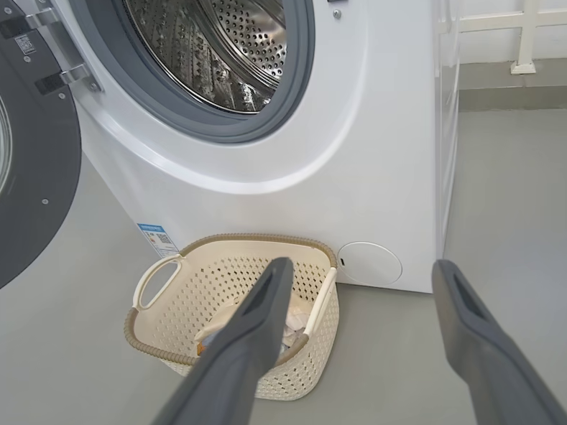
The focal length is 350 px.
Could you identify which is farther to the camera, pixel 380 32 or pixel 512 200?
pixel 512 200

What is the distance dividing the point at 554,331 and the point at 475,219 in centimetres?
26.0

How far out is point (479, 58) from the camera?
1.01m

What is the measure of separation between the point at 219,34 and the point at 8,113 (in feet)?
1.07

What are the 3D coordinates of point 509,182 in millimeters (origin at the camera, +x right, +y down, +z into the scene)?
(490, -64, 704)

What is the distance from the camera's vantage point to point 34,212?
0.52 metres

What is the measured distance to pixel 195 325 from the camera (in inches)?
24.06

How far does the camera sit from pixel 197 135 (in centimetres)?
53.0

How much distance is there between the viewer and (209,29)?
0.62 metres

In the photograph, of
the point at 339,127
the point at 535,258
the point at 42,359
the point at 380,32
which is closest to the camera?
the point at 380,32

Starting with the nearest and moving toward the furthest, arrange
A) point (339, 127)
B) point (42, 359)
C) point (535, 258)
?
point (339, 127) < point (535, 258) < point (42, 359)

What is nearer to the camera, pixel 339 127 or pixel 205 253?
pixel 339 127

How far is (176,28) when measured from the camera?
1.886 ft

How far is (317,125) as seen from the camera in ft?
1.43

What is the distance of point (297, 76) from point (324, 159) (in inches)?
4.08

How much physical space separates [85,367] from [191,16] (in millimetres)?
608

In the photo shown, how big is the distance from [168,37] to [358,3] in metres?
0.34

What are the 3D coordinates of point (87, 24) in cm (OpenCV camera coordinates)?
(-23.7, -23.0, 47.6)

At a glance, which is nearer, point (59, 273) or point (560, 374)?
point (560, 374)

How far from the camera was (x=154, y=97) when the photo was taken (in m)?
0.52

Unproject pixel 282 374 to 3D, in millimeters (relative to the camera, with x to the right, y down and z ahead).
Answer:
(0, 188, 419)

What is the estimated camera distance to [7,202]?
49.9 centimetres

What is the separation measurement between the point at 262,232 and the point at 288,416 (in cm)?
26.7
